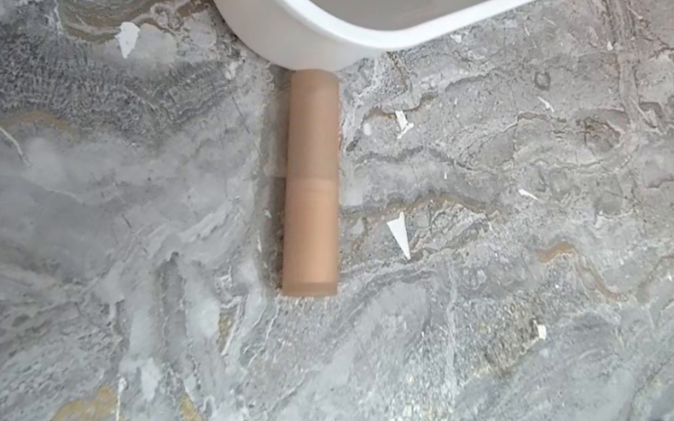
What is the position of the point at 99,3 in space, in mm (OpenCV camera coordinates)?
(-82, -70, 211)

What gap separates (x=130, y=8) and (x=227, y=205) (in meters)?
0.076

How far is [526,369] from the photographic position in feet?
0.902

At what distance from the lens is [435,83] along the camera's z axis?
0.893 ft

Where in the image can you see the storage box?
[410, 26]

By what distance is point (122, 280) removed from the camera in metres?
0.205

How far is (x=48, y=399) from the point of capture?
0.193 meters

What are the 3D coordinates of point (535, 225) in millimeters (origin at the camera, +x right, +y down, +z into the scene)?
(104, 7, 289)

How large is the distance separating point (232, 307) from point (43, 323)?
0.186 feet

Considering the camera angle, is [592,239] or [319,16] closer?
[319,16]

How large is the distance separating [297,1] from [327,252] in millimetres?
88

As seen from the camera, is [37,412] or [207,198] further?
[207,198]

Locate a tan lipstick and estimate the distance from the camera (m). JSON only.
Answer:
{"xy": [310, 186], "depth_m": 0.217}

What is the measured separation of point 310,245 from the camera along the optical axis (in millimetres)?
214

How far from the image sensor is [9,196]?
19.4 cm

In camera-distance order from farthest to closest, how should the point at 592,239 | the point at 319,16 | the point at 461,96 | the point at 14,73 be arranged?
1. the point at 592,239
2. the point at 461,96
3. the point at 14,73
4. the point at 319,16

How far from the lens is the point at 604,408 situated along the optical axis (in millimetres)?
294

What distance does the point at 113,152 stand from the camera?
8.18 inches

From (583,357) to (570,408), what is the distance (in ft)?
0.082
